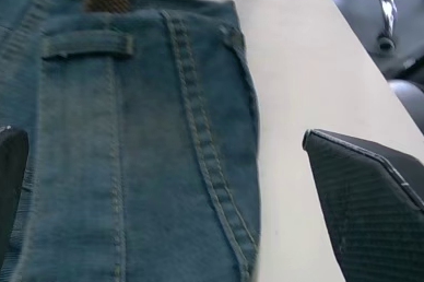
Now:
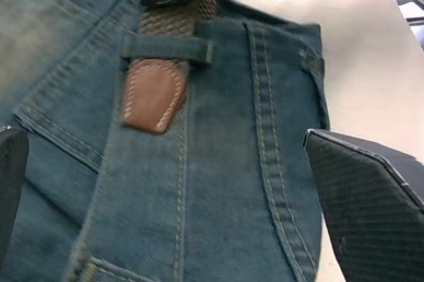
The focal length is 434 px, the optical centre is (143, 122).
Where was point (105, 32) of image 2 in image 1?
[18, 43]
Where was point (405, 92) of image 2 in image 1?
[321, 46]
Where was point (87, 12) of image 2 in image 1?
out of view
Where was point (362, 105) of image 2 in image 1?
[282, 67]
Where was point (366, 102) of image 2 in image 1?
[285, 63]
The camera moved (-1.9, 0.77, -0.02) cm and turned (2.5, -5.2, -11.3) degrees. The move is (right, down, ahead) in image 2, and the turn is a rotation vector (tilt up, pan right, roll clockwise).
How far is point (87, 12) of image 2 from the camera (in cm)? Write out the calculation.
Same point in image 1: out of view, so can't triangulate
Estimated depth ≈ 26.9 cm
